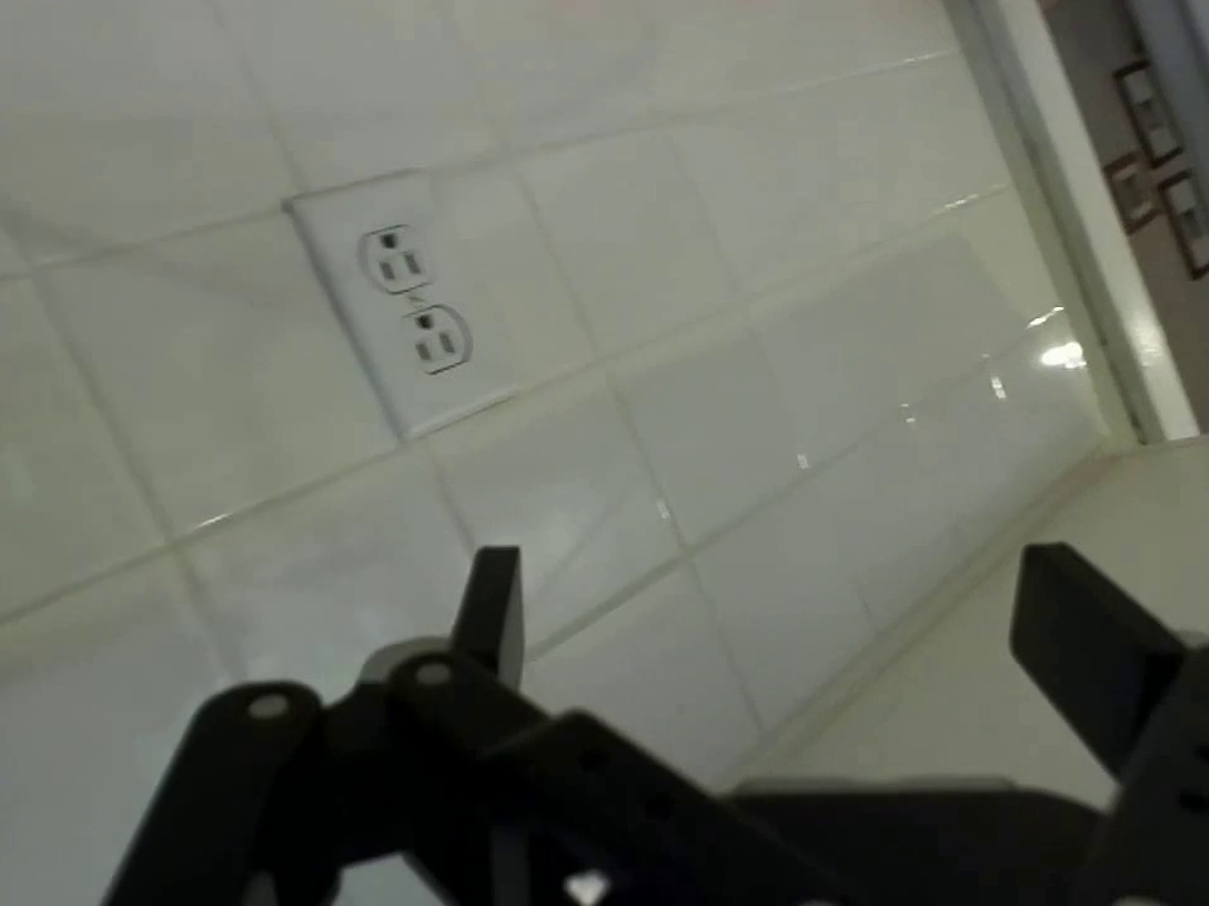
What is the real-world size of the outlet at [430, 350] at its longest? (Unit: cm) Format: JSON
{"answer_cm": 12.1}
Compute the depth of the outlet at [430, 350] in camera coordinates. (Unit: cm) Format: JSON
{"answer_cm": 44.8}
